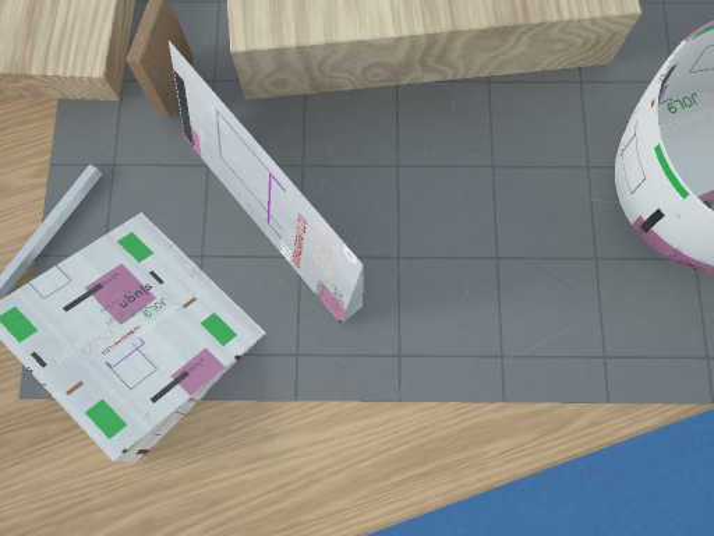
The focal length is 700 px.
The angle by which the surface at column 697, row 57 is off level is 86°.
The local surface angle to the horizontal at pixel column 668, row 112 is 0°.
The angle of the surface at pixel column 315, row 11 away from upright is 90°.
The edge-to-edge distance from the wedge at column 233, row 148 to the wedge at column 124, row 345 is 30 millimeters.
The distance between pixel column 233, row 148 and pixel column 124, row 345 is 99 millimeters.
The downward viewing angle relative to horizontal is 75°.
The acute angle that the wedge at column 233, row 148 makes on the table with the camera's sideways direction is 50°.
